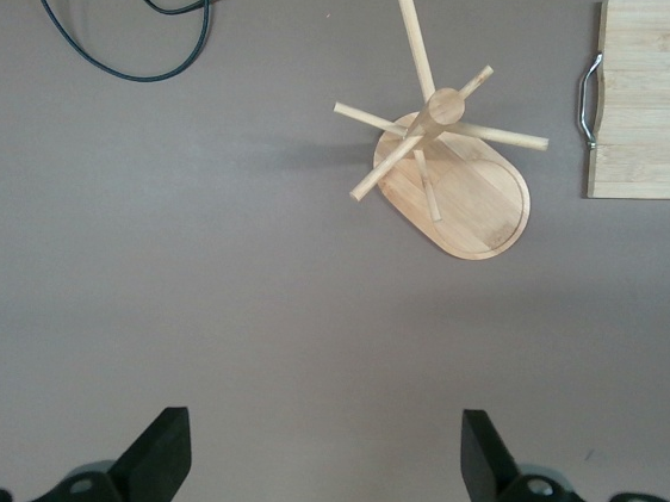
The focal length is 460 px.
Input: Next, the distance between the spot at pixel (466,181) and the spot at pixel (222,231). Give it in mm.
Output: 326 mm
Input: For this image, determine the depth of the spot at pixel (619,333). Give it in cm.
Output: 60.4 cm
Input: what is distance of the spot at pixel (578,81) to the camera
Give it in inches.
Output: 22.5 in
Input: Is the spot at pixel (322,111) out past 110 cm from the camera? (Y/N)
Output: N
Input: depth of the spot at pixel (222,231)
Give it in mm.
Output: 621 mm
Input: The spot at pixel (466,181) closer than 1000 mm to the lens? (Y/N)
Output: Y
